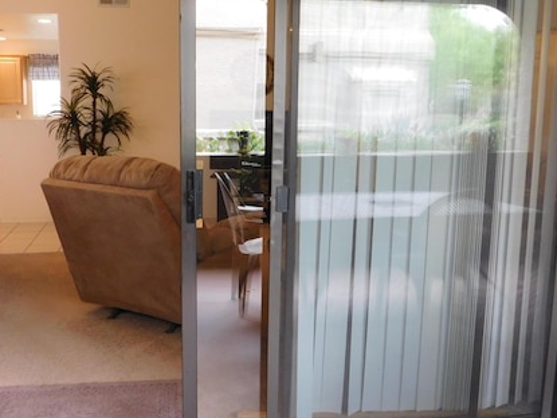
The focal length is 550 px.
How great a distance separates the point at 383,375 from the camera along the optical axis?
2.31m

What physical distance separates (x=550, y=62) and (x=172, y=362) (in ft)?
7.48

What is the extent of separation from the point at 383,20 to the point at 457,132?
520 mm

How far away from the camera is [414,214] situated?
2.18 m

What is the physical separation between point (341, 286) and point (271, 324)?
31 cm

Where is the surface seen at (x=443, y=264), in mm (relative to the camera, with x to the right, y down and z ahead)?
(665, 221, 2262)

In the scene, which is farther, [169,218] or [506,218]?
[169,218]

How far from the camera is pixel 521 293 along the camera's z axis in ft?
7.77

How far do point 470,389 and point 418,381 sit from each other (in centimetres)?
25

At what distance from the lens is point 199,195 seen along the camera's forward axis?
1.90 meters

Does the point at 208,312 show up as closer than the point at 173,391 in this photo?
Yes

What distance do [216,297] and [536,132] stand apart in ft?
4.70

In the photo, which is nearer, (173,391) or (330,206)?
(330,206)

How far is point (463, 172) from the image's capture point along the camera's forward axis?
2.20 m

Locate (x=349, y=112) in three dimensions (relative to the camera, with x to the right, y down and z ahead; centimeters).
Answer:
(26, -36, 204)

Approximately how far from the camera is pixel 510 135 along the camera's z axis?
2223 mm

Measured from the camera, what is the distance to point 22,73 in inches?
317

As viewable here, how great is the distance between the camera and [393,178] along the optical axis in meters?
2.13

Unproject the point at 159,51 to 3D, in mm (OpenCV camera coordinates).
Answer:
(-1271, -1670, 5701)

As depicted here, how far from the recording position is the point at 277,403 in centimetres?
214

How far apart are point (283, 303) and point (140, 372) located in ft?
3.71
